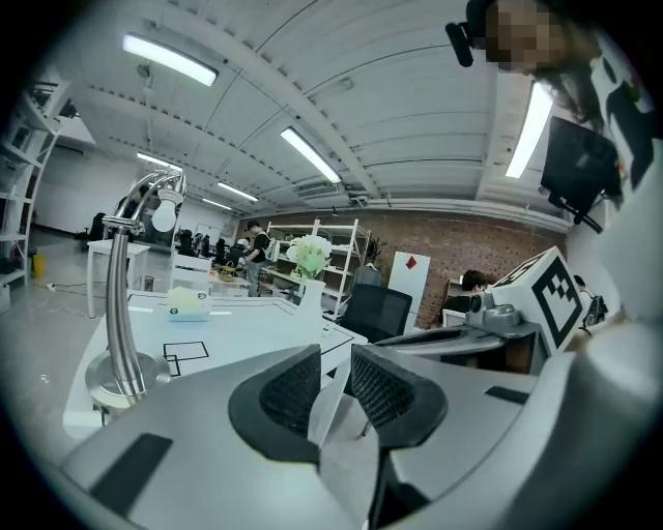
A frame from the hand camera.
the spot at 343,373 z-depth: 0.57 m
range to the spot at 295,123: 1.71 m
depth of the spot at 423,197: 2.79 m
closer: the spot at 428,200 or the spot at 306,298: the spot at 306,298
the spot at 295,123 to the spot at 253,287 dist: 2.83 m
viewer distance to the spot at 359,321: 1.18 m
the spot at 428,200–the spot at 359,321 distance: 2.34 m
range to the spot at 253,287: 2.79 m
